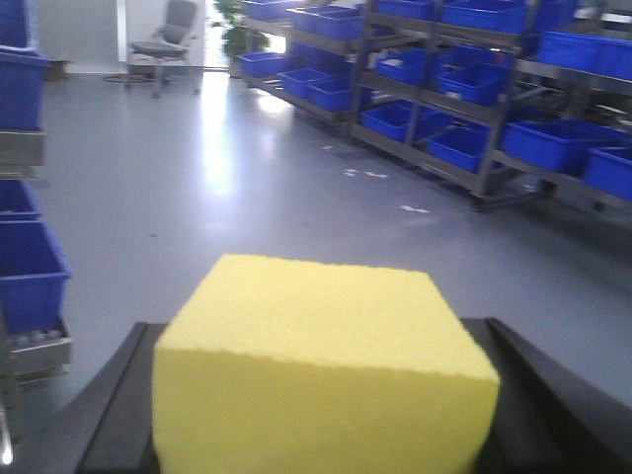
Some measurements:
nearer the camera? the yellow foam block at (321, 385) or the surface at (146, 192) the yellow foam block at (321, 385)
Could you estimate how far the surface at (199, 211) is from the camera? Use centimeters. ~249.1 cm
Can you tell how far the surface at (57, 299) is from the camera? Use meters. ~1.406 m
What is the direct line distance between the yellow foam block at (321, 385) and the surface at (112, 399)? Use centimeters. ~3.9 cm
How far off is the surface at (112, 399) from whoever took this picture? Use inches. ~3.4 in
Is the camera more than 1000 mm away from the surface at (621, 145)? yes
